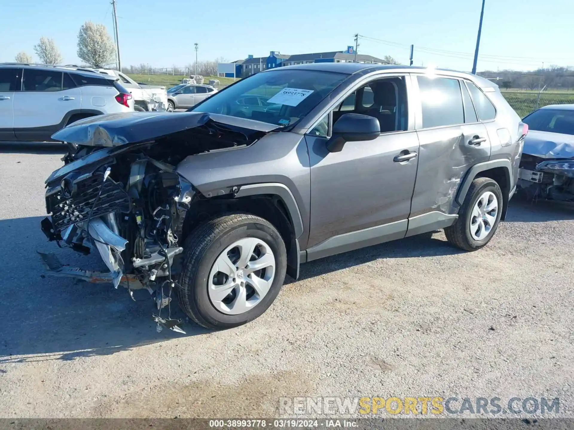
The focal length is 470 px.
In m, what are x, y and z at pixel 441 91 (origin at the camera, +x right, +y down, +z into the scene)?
(1.56, -1.25, 4.77)

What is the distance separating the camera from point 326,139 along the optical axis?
3.78 m

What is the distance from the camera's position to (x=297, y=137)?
3668 millimetres

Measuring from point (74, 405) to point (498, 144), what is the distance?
469 centimetres

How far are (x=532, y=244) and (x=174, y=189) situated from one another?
4568mm

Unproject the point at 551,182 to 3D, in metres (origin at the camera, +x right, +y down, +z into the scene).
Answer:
(3.90, -0.47, 6.95)

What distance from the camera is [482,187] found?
5094 mm

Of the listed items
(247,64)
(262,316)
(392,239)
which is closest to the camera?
(262,316)

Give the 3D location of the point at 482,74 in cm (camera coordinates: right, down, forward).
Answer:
(1030, -740, 2489)

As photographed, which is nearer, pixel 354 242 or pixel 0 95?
pixel 354 242

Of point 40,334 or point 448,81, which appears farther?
point 448,81

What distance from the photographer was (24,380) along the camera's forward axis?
2.85 metres

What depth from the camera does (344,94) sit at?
3.95m

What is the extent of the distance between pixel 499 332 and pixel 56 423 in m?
3.10

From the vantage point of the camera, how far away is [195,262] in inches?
125

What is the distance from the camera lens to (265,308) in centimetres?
365

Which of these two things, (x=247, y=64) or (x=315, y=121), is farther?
(x=247, y=64)

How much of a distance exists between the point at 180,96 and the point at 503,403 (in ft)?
75.4

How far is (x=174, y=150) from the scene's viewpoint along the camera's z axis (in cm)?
351

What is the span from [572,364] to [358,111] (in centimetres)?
283

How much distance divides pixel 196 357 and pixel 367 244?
1.88 m

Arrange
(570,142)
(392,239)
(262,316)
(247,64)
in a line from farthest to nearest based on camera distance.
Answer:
(247,64) > (570,142) > (392,239) > (262,316)

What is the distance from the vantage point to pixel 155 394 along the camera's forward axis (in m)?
2.80
